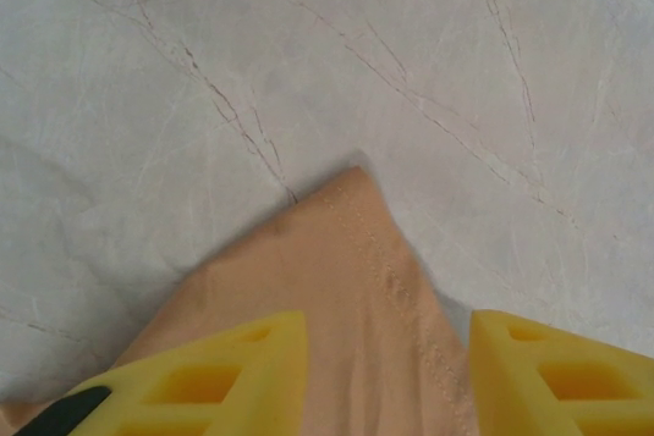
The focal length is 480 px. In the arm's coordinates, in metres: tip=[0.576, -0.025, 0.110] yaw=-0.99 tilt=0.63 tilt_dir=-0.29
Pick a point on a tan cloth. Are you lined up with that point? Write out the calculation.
Tan cloth: pixel (333, 259)
Spot straight below the gripper: (270, 244)
Gap right in the image: about 0.022 m
Gap up in the image: about -0.008 m
Image right, in the arm's axes = (cos(yaw), sin(yaw)) = (cos(-0.99), sin(-0.99)) = (0.549, -0.836)
Image up, in the arm's axes = (-sin(yaw), cos(yaw)) = (0.836, 0.549)
Move = gap right * image right + gap up * image up = 0.022 * (0.549, -0.836) + (-0.008) * (0.836, 0.549) = (0.005, -0.023) m
Target = tip + move = (0.576, -0.025) + (0.005, -0.023) = (0.581, -0.048) m
Length of the move = sqrt(0.005^2 + (-0.023)^2) = 0.024 m
Lined up (within 0.02 m)? 0.024 >= 0.02, so no
